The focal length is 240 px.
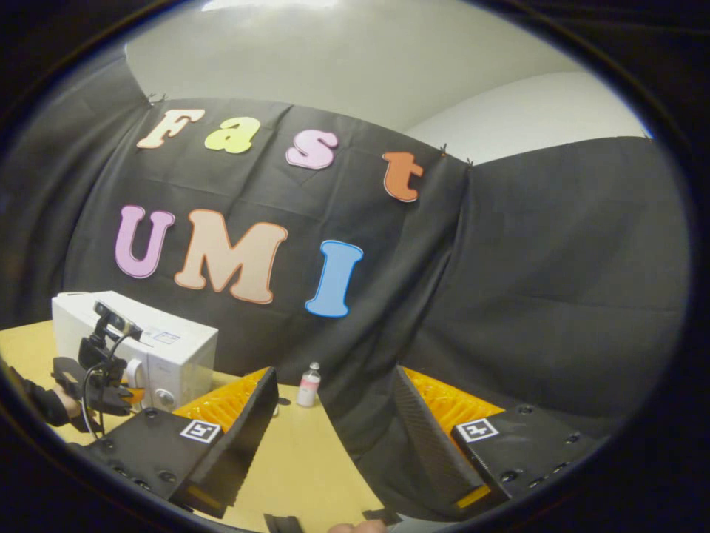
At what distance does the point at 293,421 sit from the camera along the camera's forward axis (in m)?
0.558

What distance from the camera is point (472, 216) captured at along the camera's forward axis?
0.904 meters

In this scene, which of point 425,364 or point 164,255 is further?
point 425,364

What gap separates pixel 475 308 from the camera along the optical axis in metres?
0.740

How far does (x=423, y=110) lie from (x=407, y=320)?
6.897 feet

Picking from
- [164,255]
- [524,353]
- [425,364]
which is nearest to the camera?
[524,353]

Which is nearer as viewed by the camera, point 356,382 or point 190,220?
point 190,220

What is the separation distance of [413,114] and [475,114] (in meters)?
0.769

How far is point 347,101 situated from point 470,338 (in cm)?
226.7

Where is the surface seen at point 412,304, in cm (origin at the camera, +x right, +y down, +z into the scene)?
(23.6, 17.5, 94.0)

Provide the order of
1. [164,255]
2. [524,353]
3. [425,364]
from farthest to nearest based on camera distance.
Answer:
[425,364] → [164,255] → [524,353]

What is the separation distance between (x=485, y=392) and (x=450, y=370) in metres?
0.177

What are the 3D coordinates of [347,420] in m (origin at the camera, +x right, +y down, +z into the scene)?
(-0.017, 0.785, 0.853)

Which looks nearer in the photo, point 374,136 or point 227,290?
point 227,290

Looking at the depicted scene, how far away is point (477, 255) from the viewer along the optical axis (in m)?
0.819

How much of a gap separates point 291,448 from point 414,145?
4.657ft

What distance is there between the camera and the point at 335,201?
2.851 ft

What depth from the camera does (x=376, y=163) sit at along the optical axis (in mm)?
935

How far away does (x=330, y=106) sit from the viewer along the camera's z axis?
1745mm

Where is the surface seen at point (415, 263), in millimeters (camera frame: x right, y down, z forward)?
(241, -12, 923)

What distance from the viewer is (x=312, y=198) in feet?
2.768

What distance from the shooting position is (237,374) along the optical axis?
0.734 m

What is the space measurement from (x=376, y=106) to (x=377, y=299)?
204.3 centimetres
